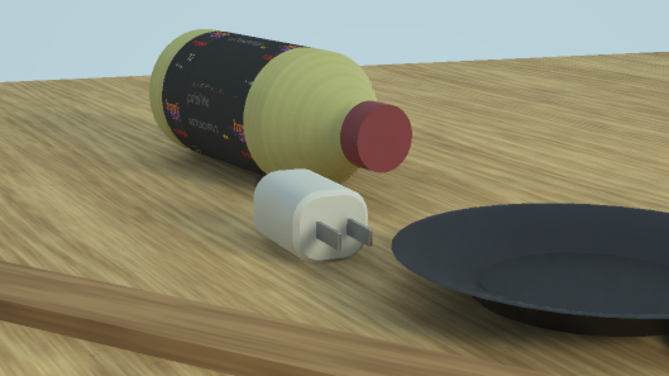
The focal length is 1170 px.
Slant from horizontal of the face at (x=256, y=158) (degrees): 58
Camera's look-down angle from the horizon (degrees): 13
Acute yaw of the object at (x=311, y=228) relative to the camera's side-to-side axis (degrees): 64
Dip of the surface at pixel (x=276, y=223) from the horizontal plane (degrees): 89
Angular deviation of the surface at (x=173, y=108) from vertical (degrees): 6
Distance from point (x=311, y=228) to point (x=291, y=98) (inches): 4
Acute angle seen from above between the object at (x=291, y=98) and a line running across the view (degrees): 56
